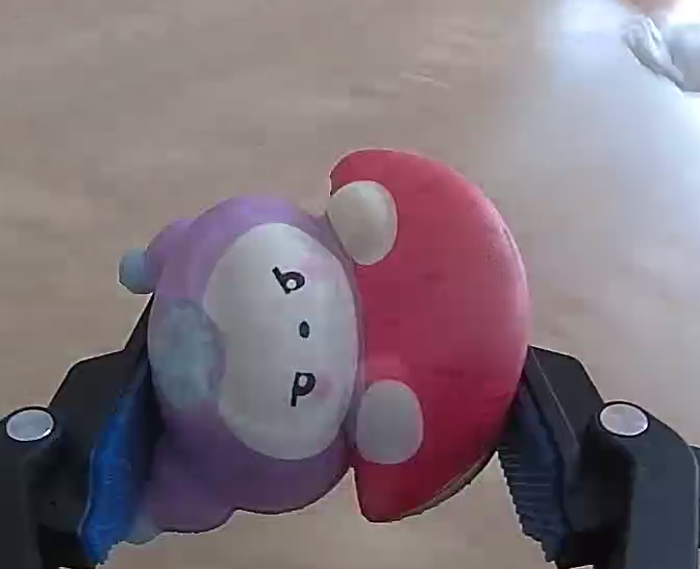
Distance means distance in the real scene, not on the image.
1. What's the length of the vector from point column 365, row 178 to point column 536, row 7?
My estimate is 14.6 in.
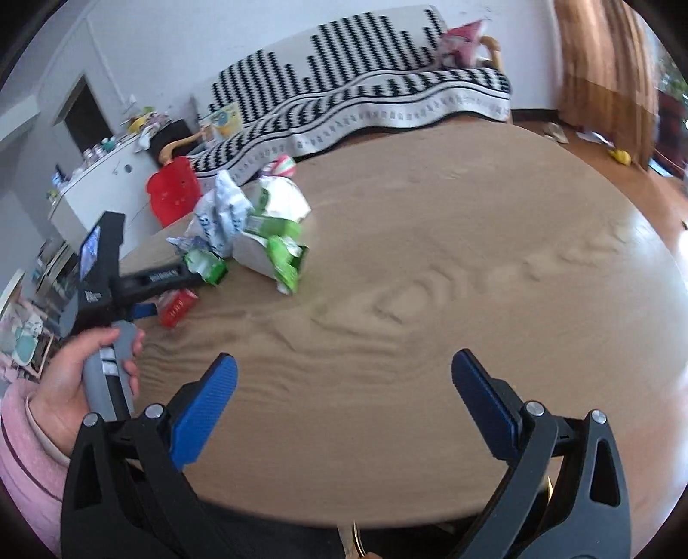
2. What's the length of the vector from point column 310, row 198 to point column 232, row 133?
My estimate is 53.4 in.
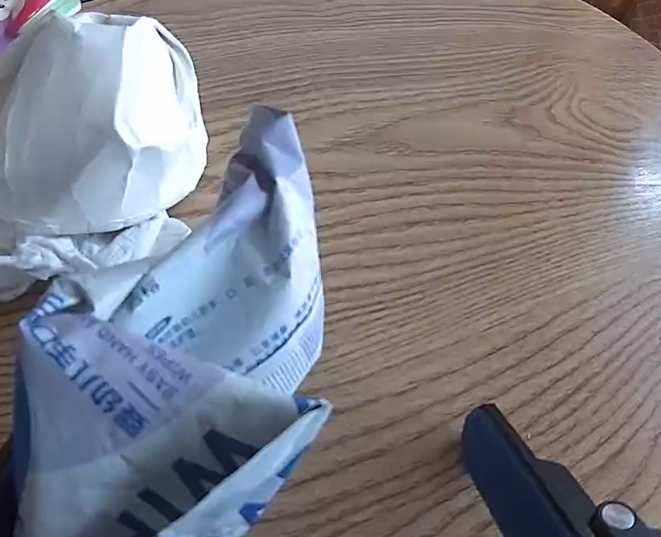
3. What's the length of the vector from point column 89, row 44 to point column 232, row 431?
My estimate is 4.1 in.
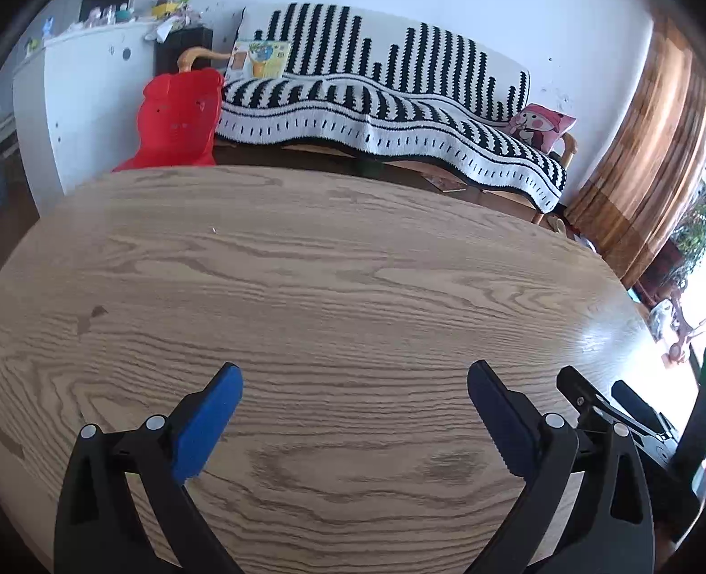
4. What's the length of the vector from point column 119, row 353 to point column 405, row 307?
My estimate is 9.7 in.
